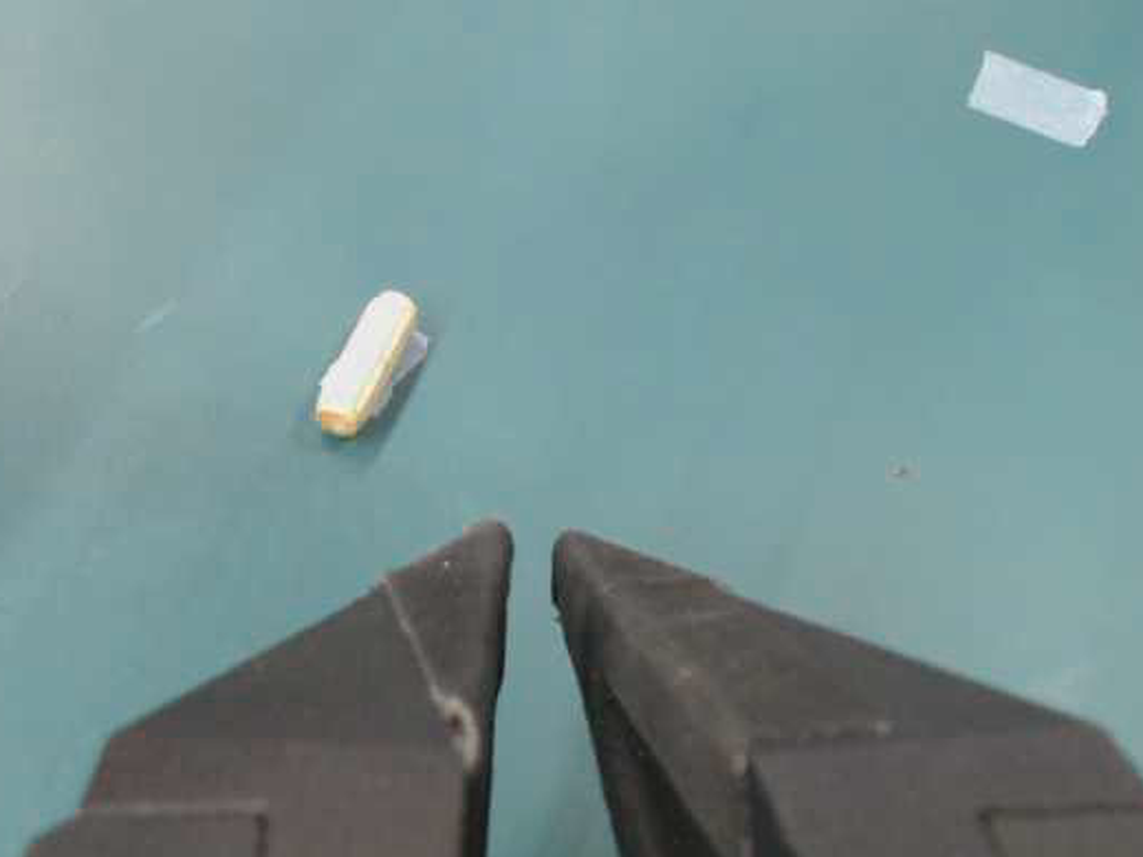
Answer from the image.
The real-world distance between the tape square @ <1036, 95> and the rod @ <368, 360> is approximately 18 cm.
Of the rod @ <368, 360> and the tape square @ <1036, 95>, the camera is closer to the rod.
